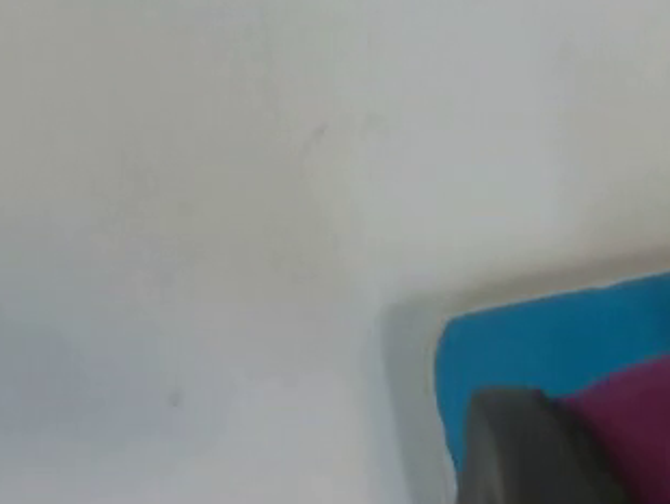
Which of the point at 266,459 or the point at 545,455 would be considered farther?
the point at 266,459

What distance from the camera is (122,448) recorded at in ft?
0.604

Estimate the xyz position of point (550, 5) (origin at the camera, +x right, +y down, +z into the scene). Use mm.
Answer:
(29, -33, 180)

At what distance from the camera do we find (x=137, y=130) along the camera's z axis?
0.597 ft

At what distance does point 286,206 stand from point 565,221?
37 mm

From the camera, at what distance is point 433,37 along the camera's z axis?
181 mm

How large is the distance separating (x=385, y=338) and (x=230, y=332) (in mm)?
22

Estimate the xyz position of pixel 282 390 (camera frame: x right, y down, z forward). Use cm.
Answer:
(-0.7, 1.9, 18.3)

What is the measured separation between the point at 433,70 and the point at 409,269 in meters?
0.027

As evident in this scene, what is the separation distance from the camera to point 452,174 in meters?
0.182

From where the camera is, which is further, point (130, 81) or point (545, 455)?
point (130, 81)

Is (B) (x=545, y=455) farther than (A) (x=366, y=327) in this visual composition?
No

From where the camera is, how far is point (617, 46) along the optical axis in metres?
0.180

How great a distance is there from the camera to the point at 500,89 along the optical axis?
0.181 meters

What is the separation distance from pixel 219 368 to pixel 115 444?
18mm

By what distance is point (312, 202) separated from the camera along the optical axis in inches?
7.17

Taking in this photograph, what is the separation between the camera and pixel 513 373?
0.177 metres

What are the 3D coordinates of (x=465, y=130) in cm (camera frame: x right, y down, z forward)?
(1.8, -1.7, 18.1)

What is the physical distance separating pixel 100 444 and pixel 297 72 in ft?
0.194

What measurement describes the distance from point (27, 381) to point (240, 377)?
0.031 metres

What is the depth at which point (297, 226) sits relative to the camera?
182 millimetres
